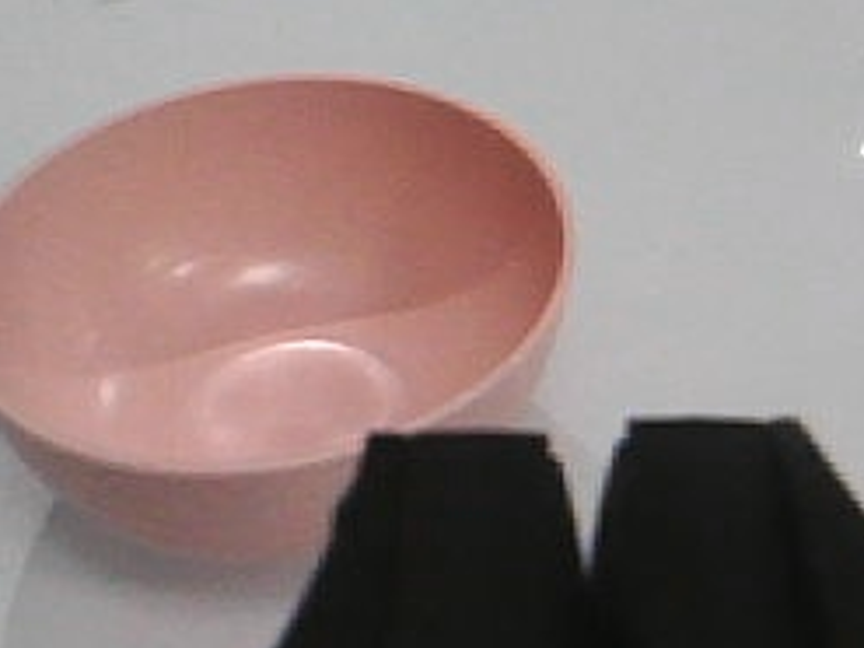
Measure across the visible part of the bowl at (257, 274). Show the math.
True span ≈ 13.0 cm
Opposite edges: (23, 457), (509, 132)
Span in the image = √((509 - 23)² + (457 - 132)²) = 585 px
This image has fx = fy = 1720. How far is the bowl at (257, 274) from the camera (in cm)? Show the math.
Distance = focal length · true span / span in the image = 1720 · 13.0 / 585 = 38.2 cm
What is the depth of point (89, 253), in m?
0.404
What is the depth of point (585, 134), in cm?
50.8
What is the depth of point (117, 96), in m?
0.529
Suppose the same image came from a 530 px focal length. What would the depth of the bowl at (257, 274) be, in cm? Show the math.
Distance = focal length · true span / span in the image = 530 · 13.0 / 585 = 11.8 cm
